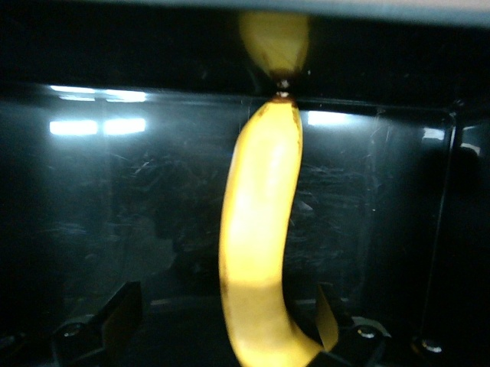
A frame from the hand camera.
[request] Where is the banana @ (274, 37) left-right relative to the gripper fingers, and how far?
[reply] Close to 1.9 centimeters to the right.
